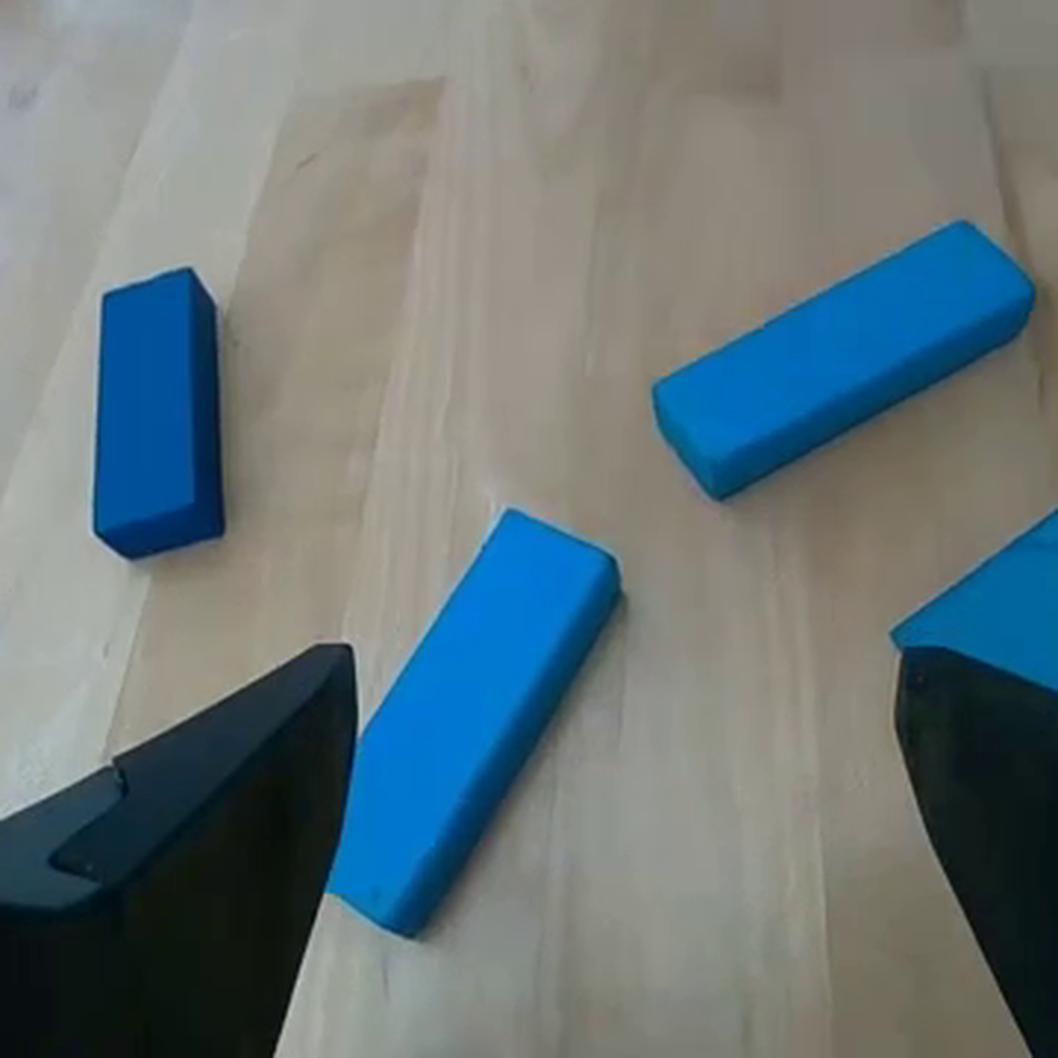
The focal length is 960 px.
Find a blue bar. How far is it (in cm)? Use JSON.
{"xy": [474, 718], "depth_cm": 16.7}
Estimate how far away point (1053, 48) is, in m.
0.233
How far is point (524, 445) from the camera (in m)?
0.209
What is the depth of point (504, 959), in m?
0.161
